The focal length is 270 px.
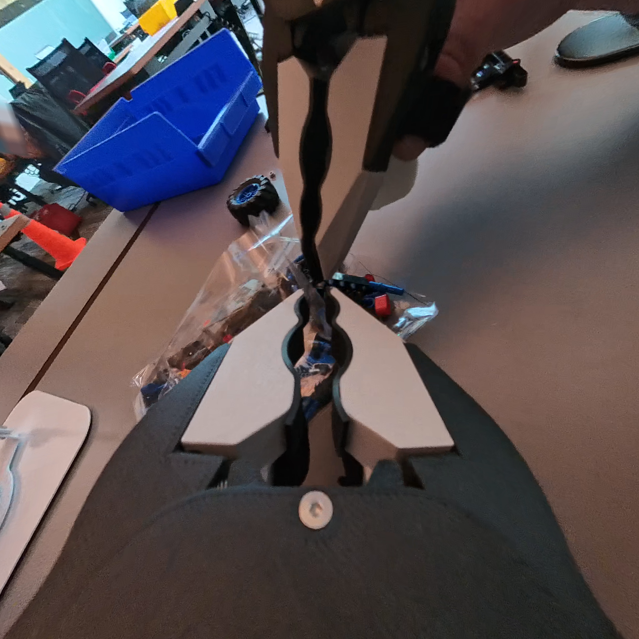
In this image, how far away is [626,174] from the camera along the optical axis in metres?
0.165

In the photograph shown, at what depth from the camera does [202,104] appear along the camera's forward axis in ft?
1.596

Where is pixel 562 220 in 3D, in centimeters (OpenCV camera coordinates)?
(14.7, -6.0, 16.7)

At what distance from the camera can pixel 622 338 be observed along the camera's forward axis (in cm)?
12.9

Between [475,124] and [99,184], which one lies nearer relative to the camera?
[475,124]

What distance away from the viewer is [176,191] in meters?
0.430

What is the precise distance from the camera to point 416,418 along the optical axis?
70 mm

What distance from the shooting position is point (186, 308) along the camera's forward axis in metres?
0.283

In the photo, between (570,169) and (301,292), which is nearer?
(301,292)

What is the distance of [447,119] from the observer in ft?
0.398

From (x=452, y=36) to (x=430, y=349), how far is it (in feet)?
0.471

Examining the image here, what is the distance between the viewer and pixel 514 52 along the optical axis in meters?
0.264

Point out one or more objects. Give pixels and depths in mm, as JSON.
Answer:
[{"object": "small black toy assembly", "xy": [497, 74], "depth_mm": 241}, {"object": "brown tabletop", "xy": [522, 275], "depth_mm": 162}, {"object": "blue hub", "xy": [248, 193], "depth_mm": 303}, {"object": "blue plastic storage bin", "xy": [161, 140], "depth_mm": 343}, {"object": "orange traffic cone", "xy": [51, 239], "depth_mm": 2458}]

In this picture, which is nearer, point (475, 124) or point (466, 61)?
point (466, 61)

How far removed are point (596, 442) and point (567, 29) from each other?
354 millimetres

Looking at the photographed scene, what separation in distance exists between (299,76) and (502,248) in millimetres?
149

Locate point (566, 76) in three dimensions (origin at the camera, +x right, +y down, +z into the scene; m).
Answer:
(0.197, -0.194, 0.222)

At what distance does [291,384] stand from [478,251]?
16.3cm
